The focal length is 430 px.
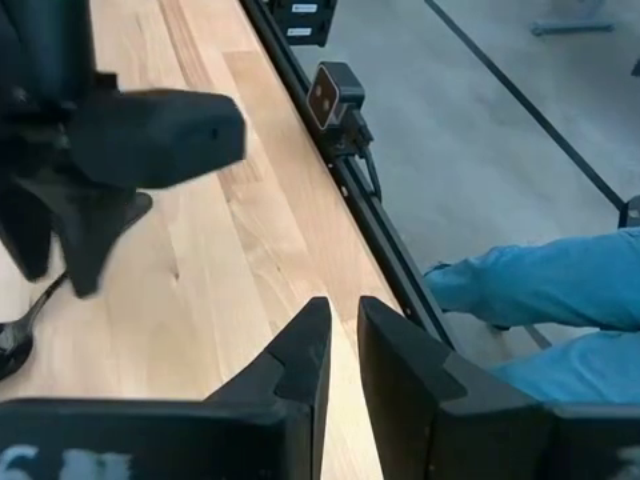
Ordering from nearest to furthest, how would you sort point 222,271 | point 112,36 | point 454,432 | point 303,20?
point 454,432
point 222,271
point 112,36
point 303,20

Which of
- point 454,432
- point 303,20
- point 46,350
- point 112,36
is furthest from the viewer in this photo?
point 303,20

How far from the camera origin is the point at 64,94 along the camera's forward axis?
0.562 ft

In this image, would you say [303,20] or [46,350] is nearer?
[46,350]

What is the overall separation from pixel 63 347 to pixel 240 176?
183mm

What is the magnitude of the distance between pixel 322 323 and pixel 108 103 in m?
0.122

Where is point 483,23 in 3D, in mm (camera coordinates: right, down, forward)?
(947, -1259, 2551)

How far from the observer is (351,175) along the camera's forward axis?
15.00 inches

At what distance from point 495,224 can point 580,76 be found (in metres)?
1.463

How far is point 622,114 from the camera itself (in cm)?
225.4

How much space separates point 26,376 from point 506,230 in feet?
4.995

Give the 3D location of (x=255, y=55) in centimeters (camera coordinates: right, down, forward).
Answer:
(-7.1, -20.2, 47.0)

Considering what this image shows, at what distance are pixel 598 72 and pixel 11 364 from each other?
9.944 ft

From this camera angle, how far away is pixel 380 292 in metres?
0.326

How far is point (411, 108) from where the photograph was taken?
6.035 feet

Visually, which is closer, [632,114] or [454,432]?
[454,432]

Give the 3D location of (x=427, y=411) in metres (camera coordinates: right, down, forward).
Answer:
(0.015, 0.024, 0.061)

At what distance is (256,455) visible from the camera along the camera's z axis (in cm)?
3.6

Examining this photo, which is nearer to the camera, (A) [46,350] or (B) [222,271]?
(A) [46,350]

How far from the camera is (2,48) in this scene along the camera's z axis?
15.2 cm

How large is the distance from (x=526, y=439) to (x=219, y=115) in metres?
0.156

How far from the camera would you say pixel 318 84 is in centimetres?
39.0

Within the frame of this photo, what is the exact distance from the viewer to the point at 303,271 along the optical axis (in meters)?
0.319
